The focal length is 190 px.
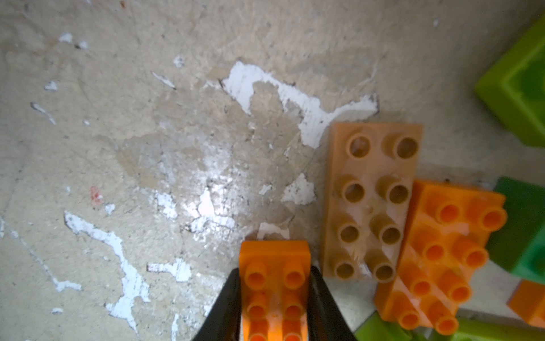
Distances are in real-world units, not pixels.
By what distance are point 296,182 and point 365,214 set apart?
0.030m

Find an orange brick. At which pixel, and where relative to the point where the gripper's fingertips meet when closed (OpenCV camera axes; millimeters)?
[274, 259], offset (1, -14, -11)

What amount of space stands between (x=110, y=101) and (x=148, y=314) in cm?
10.8

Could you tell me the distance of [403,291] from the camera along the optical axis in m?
0.086

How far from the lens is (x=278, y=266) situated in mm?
84

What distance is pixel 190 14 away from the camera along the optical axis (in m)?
0.072

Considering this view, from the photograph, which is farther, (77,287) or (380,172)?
(77,287)

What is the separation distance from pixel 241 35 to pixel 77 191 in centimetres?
10.2

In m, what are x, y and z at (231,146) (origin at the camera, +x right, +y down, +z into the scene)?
(-0.017, -0.009, 0.084)

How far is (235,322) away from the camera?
0.265ft

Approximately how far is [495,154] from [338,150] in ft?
0.223

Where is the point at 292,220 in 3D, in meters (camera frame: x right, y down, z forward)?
(0.010, 0.023, 0.091)

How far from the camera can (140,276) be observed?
4.04 inches

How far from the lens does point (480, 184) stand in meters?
0.083

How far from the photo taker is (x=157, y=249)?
98mm

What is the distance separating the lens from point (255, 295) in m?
0.086

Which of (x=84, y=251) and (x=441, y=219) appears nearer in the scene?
(x=441, y=219)
